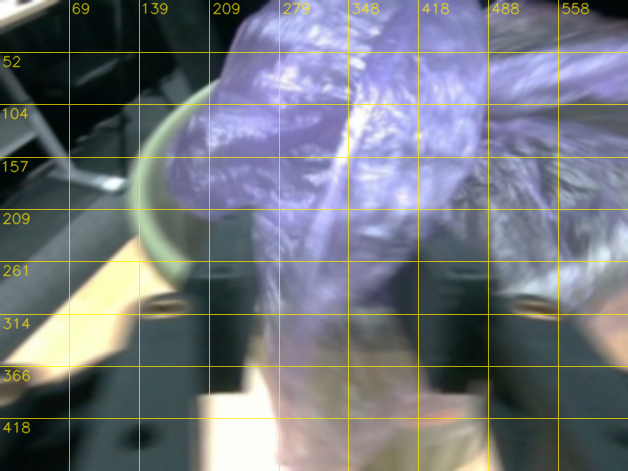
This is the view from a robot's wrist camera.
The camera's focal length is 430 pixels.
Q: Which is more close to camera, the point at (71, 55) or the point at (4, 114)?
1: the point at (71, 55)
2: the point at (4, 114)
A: 2
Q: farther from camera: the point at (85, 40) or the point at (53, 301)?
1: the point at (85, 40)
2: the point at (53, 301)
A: 1
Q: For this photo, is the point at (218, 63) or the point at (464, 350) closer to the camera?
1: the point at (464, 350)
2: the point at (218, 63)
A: 1
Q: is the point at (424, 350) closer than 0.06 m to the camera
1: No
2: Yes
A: 1
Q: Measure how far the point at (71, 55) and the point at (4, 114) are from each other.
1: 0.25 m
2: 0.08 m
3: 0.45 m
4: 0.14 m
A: 3
